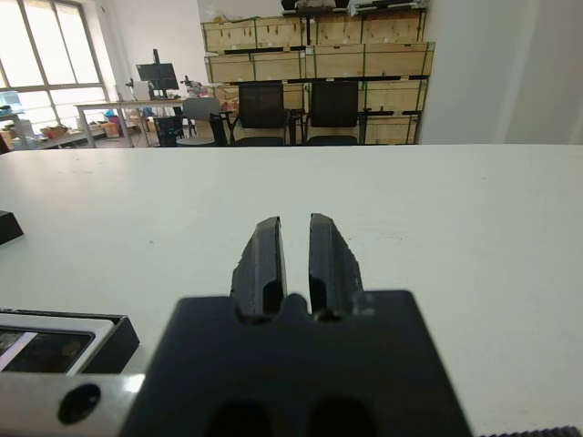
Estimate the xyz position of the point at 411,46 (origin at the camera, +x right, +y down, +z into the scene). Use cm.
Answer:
(89.8, -152.8, 219.1)

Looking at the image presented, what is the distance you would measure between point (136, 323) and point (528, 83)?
2.866 meters

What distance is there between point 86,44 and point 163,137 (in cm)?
177.3

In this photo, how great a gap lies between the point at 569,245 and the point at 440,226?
103mm

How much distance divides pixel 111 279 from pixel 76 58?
201.51 inches

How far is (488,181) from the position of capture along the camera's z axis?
1.231 ft

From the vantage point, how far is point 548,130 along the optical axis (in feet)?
6.831

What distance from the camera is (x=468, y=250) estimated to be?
8.77 inches

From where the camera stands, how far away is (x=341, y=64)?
230.2 centimetres

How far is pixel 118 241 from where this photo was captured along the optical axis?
25.0cm

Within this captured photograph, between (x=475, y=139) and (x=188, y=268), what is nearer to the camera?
(x=188, y=268)

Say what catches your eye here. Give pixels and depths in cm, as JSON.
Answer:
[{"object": "box", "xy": [114, 335], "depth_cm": 12.9}]

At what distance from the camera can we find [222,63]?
8.776ft

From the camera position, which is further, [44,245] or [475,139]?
[475,139]

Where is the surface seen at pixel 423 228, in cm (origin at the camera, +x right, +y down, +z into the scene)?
(11.7, -0.5, 25.9)

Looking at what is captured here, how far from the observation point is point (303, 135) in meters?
2.520

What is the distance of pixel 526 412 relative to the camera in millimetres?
109

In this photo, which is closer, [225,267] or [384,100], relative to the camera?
[225,267]
